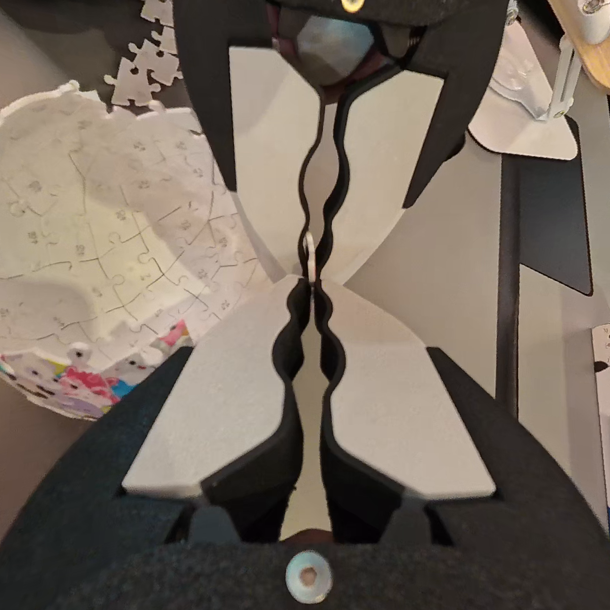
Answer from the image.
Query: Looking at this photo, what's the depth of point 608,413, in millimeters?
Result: About 306 mm.
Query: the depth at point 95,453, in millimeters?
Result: About 69 mm.
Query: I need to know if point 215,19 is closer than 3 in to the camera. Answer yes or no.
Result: No.
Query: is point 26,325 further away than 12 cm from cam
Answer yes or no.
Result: Yes.
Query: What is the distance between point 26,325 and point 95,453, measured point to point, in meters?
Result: About 0.112 m.
